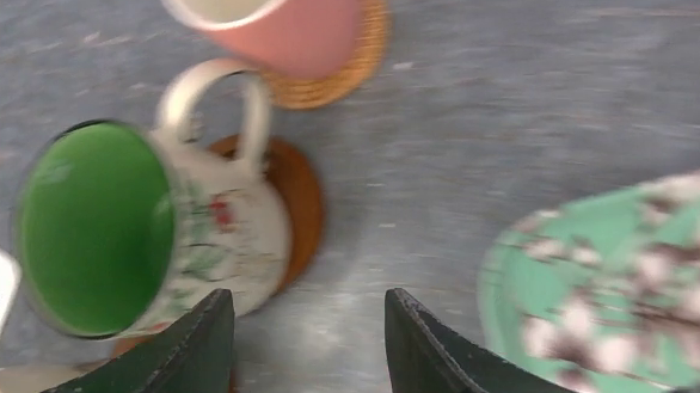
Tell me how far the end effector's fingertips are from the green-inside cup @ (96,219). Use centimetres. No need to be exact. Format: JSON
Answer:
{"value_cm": 18}
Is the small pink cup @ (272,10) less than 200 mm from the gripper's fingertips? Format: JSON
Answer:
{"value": true}
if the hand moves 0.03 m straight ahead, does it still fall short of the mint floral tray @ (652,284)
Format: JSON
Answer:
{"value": true}
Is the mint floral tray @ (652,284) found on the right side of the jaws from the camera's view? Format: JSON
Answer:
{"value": true}
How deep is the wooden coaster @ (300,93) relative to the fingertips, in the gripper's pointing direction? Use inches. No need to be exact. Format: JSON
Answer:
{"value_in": 8}
